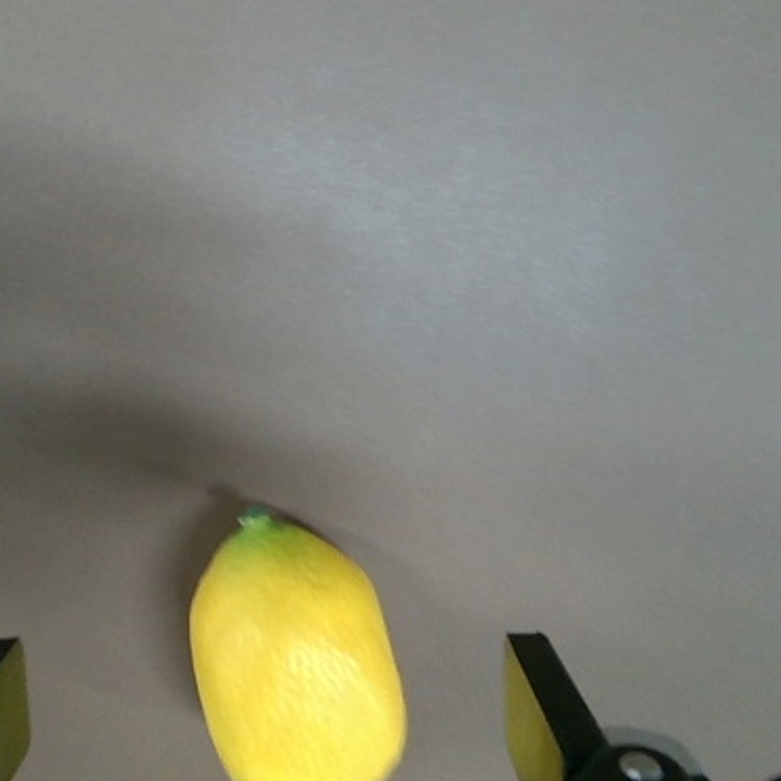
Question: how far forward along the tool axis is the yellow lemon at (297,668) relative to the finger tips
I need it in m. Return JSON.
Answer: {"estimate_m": 0.049}

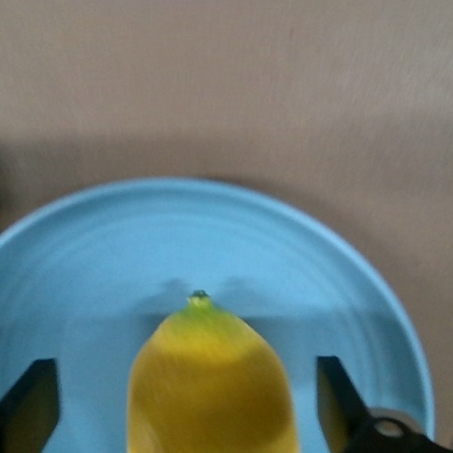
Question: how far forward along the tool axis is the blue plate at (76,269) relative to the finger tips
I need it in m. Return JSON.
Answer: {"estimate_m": 0.032}

